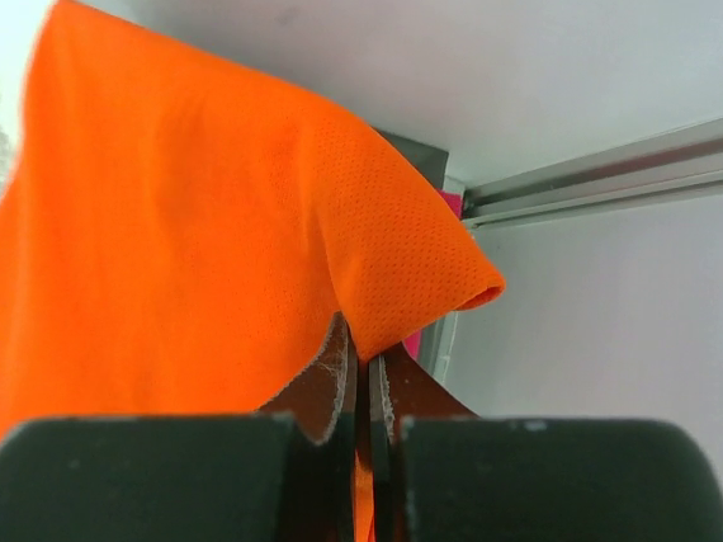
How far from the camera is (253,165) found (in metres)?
0.18

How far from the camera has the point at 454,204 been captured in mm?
357

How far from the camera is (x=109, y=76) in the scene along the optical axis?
0.681 ft

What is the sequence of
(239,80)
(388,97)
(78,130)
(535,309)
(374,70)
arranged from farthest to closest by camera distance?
(535,309)
(388,97)
(374,70)
(78,130)
(239,80)

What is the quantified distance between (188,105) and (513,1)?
0.14 meters

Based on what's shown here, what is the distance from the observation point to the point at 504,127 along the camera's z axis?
1.013 feet

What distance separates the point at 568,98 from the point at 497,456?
27.0 centimetres

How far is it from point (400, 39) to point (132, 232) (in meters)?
0.16

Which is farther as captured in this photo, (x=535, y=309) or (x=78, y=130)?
(x=535, y=309)

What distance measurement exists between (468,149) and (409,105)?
66 millimetres

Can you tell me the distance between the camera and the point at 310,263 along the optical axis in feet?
0.57

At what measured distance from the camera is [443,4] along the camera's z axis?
21.2 cm

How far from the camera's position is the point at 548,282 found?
13.83 inches

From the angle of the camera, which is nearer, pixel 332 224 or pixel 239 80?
pixel 332 224

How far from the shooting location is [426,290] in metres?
0.13

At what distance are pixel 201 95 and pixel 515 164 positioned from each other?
9.60 inches

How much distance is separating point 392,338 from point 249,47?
0.23 m

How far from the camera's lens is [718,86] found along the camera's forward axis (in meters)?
0.22

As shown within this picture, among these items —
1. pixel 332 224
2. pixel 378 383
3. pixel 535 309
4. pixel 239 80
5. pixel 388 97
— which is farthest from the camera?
pixel 535 309

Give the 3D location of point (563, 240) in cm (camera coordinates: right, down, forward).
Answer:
(14.4, -2.2, 35.0)

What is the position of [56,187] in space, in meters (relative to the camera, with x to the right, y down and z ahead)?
(-0.135, -0.037, 0.219)

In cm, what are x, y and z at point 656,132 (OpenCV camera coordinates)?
(16.5, -7.8, 27.1)

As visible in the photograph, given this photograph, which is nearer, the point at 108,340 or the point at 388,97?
the point at 108,340
